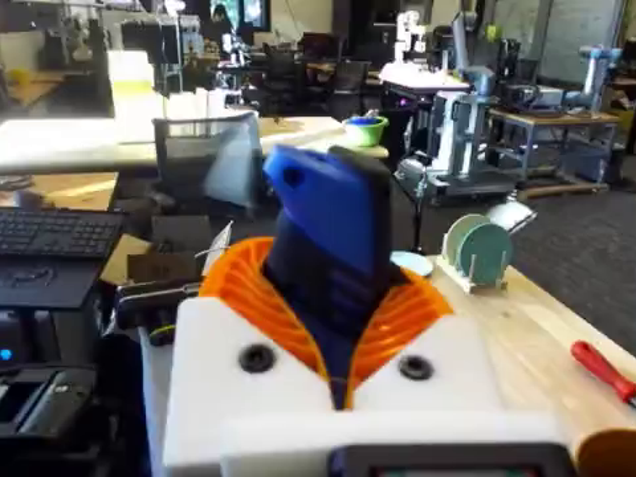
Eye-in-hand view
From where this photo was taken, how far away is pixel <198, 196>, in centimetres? Somewhere near 208.9 centimetres.
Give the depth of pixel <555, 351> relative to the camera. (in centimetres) Pixel <555, 351> sits about 73.6 centimetres away.
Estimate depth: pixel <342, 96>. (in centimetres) Looks like 459.3 centimetres.
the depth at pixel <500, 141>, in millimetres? Approximately 4532 millimetres.
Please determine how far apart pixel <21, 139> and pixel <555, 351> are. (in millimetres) About 2454 millimetres.
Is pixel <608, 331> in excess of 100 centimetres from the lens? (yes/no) Yes
